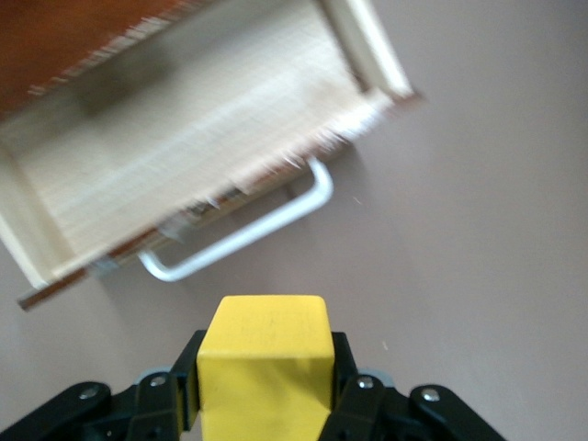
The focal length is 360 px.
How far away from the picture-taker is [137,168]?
31.1 centimetres

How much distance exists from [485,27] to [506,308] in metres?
0.343

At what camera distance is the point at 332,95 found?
30.3cm

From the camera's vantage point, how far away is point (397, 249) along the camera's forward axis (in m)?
0.439

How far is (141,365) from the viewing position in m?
0.456

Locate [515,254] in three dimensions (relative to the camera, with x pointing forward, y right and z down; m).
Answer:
(0.439, 0.273, 0.040)

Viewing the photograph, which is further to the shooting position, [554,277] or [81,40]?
[554,277]

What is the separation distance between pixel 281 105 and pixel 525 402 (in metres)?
0.483

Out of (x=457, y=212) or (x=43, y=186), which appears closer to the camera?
(x=43, y=186)

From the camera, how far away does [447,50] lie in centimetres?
41.6

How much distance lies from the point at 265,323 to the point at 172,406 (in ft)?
0.169

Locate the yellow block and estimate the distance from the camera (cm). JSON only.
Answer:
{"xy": [265, 363], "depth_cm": 12.8}

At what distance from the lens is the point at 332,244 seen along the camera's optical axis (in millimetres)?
439

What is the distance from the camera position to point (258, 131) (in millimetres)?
307

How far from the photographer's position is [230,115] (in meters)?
0.306

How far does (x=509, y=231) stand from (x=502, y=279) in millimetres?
61

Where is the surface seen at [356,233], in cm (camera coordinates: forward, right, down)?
(43.8, 7.4, 1.5)

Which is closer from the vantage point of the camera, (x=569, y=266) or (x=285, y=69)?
(x=285, y=69)
